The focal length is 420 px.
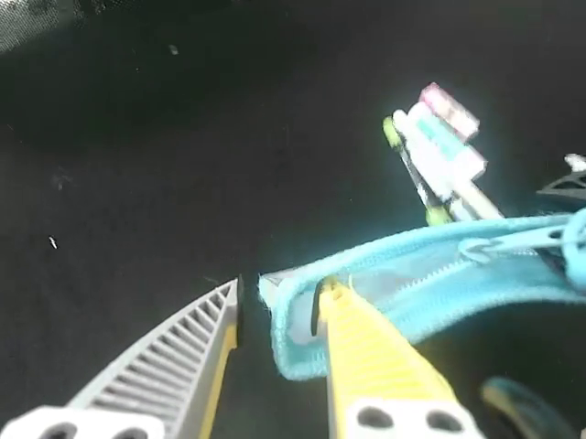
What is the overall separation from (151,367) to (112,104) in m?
0.392

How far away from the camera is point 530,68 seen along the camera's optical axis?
40.2 cm

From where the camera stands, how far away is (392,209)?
0.354m

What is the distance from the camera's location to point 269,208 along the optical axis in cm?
36.4

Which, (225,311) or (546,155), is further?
(546,155)

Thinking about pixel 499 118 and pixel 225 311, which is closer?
pixel 225 311

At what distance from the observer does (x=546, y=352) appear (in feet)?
0.971

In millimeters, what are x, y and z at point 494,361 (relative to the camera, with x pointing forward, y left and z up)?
(299, -151, -105)

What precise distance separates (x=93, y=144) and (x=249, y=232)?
183 millimetres

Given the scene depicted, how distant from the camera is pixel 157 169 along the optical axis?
1.274ft

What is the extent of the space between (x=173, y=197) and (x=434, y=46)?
0.298 meters

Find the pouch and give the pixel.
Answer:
[413,278]

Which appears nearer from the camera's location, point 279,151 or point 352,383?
point 352,383

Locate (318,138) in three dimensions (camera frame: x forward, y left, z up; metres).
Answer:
(0.388, -0.033, 0.071)

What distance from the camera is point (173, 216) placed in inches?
14.51

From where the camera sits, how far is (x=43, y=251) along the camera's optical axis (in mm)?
364

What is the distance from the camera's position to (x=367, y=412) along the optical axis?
3.06 inches

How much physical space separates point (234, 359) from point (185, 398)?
0.805 ft
